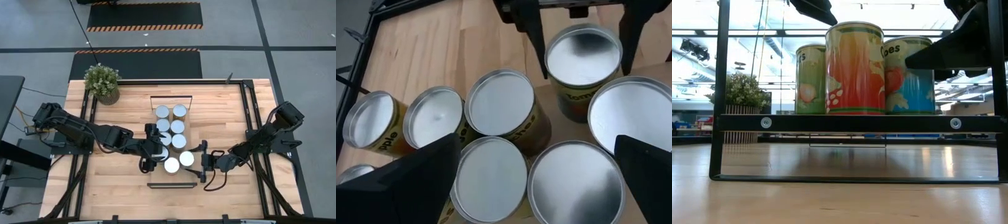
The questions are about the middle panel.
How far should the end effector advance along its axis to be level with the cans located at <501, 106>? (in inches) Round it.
4 inches
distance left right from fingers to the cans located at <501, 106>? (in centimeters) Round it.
3 centimeters to the left
